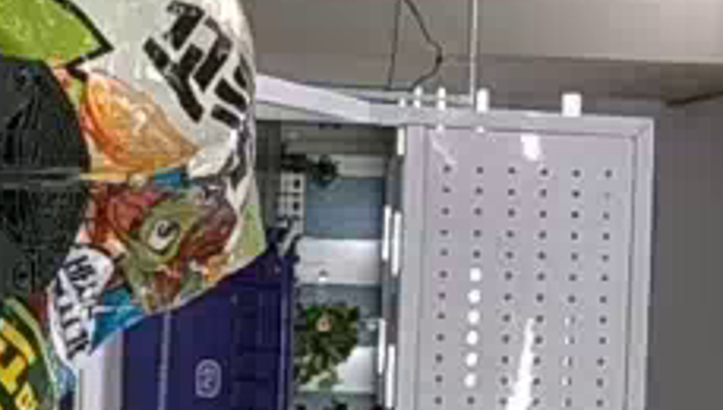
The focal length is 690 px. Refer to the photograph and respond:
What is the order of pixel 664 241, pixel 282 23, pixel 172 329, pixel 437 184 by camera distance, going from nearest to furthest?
pixel 437 184 → pixel 172 329 → pixel 282 23 → pixel 664 241

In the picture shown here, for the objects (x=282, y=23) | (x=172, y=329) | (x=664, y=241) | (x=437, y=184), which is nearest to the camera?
(x=437, y=184)

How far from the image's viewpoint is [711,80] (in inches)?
94.81

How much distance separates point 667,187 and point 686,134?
25.1 cm

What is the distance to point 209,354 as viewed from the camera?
4.428 ft

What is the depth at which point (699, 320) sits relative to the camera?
2.676 metres

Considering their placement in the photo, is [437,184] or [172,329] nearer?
[437,184]

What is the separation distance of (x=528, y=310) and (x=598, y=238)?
0.251 feet

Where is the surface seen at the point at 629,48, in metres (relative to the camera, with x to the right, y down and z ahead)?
(0.843, -0.495, 2.185)

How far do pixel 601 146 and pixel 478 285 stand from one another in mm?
141

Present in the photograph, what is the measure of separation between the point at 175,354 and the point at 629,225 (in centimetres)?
103.8

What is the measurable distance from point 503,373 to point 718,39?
205.2 cm

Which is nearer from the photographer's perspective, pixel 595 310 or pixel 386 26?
pixel 595 310

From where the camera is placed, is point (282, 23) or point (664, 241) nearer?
point (282, 23)

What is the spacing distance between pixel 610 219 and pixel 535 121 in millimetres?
95

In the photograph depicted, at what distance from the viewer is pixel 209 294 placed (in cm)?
134.4

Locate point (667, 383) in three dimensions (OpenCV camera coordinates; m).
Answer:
(1.234, 0.719, 2.865)

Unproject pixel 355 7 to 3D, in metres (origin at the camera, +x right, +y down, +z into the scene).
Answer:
(-0.022, -0.628, 2.152)

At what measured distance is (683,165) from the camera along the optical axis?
2.838 meters

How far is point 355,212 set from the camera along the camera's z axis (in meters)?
10.935

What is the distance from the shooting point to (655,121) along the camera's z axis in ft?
10.141

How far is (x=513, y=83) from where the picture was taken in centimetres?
258.7

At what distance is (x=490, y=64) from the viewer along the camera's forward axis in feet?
7.521
